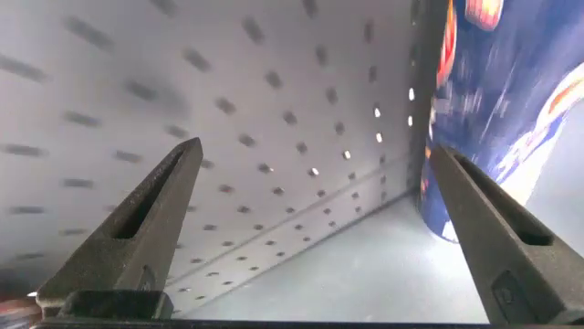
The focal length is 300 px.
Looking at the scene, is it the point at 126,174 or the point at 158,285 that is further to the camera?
the point at 126,174

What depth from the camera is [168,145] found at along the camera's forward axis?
12.3cm

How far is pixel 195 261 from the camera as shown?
7.44 inches

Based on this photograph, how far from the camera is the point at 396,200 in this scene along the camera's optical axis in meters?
0.26

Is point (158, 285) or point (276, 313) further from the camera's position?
point (276, 313)

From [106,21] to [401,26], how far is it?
113 millimetres

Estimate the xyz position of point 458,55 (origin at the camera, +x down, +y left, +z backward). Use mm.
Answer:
(-48, -71, -128)

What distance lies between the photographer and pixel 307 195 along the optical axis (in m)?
0.19

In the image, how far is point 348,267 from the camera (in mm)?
241

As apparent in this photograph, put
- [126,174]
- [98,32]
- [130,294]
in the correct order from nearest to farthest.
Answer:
1. [130,294]
2. [98,32]
3. [126,174]

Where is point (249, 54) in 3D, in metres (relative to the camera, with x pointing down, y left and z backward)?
(-0.042, 0.015, -0.111)

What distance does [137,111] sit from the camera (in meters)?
0.11

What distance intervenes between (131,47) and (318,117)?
8.4cm

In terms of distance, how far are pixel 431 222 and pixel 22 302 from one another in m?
0.25

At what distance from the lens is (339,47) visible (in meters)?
0.13

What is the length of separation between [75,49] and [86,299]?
69 mm

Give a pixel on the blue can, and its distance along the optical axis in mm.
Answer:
[511, 109], 126 mm

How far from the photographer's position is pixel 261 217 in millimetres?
186
